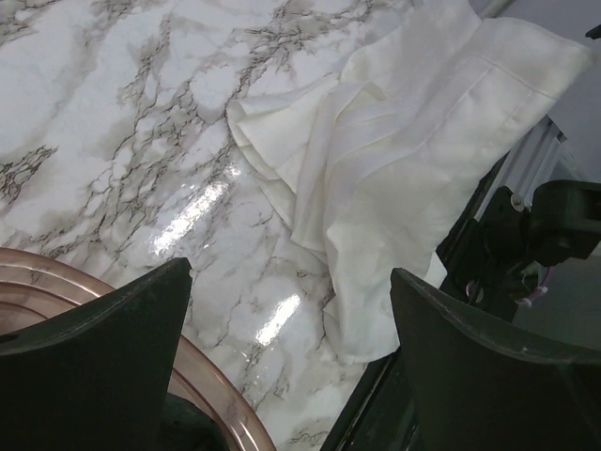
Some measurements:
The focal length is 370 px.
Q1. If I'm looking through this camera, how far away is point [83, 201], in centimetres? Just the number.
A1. 33.0

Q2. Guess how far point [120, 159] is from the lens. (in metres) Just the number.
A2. 0.352

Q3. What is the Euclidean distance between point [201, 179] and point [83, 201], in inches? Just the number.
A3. 4.3

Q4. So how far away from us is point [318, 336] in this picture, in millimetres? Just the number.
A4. 391

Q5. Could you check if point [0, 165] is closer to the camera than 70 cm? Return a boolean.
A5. True

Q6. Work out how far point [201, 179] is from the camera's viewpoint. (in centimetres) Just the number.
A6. 38.0

